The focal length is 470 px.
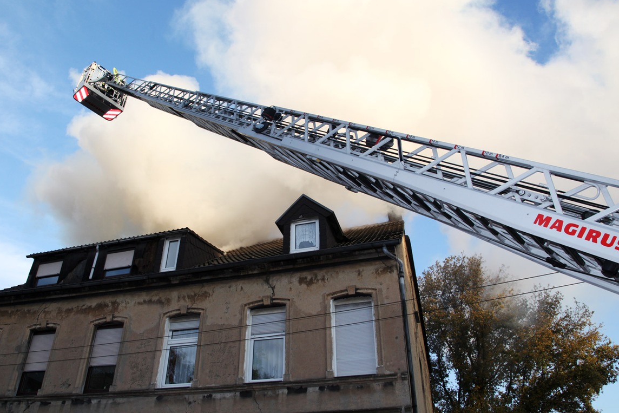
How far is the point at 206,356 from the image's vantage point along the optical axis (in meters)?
11.9

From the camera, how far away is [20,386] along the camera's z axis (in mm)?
13639

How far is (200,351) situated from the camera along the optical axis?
12.1 meters

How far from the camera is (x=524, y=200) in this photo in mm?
7109

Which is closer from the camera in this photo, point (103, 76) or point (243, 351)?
point (243, 351)

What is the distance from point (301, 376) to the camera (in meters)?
10.8

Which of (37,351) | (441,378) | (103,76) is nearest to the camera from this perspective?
(37,351)

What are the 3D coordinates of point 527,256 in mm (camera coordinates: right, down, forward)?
(3479, 793, 7404)

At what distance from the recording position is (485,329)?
85.6 ft

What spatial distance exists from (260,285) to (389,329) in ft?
12.0

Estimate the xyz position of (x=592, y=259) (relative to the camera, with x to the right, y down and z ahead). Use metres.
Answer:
(3.91, 0.72, 6.41)

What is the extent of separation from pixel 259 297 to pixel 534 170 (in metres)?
7.60

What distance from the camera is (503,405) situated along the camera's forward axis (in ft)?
74.6

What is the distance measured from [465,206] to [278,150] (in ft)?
19.7

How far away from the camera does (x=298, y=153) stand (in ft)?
37.2

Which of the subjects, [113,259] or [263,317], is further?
[113,259]

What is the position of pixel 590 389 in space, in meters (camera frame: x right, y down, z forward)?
(13.69, 8.93, 22.63)

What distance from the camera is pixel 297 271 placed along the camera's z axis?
12.2 metres

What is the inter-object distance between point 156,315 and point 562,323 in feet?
73.8

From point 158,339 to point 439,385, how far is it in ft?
64.4

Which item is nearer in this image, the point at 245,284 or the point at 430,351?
the point at 245,284

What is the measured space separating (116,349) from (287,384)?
17.8 feet

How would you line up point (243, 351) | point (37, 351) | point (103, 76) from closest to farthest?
point (243, 351) → point (37, 351) → point (103, 76)
